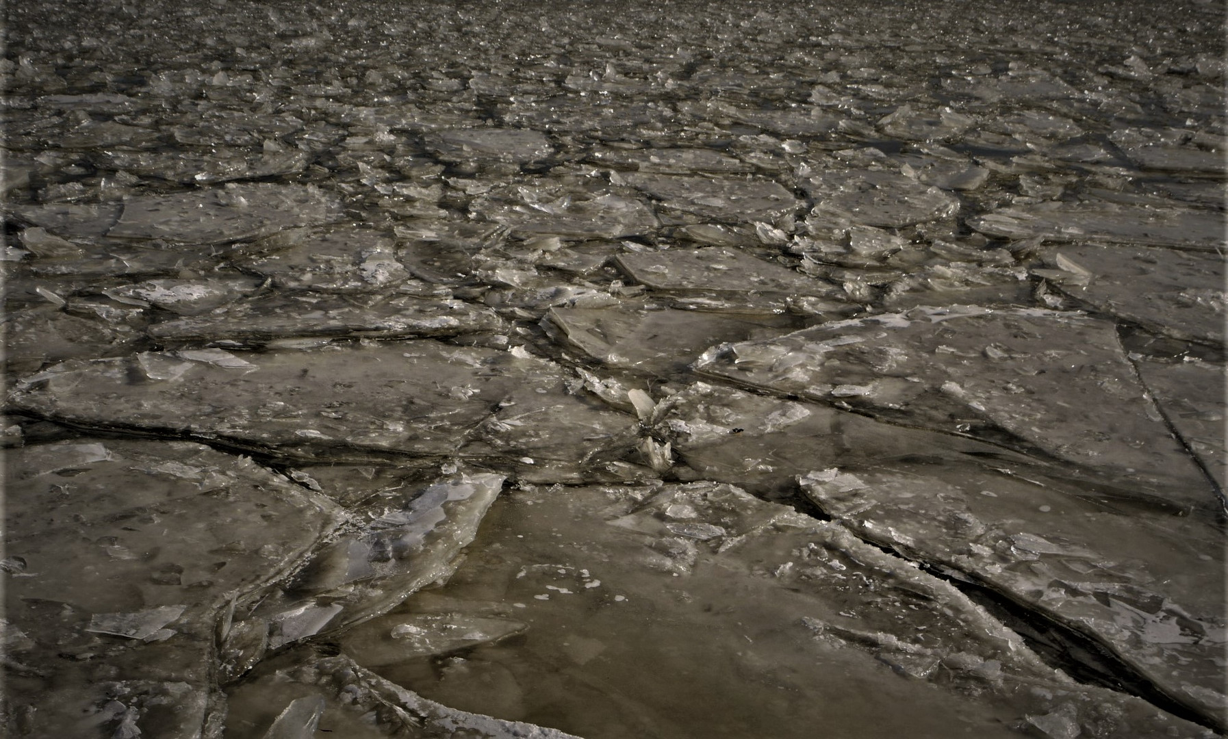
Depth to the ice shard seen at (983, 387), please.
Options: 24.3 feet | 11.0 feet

11.0 feet

